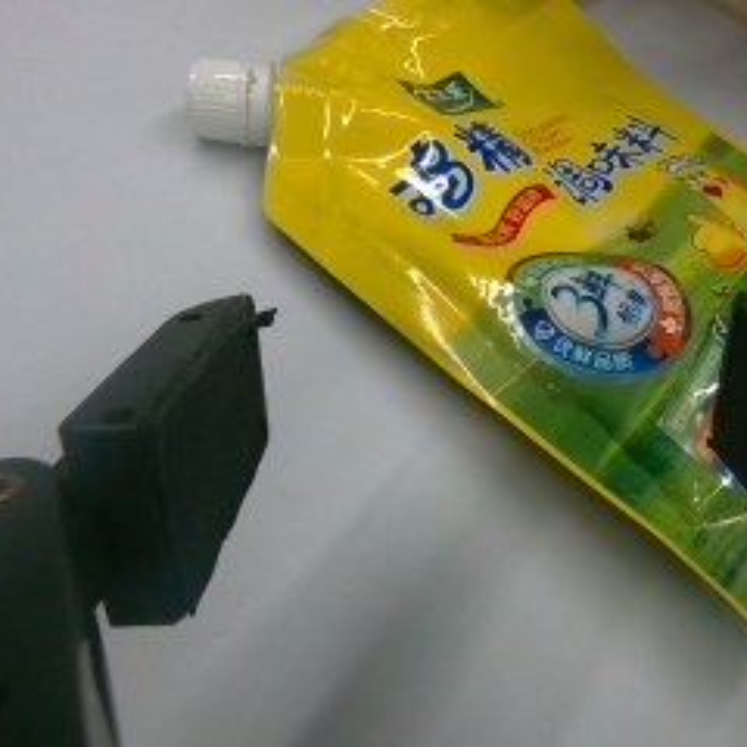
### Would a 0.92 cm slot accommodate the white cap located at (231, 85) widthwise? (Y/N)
N

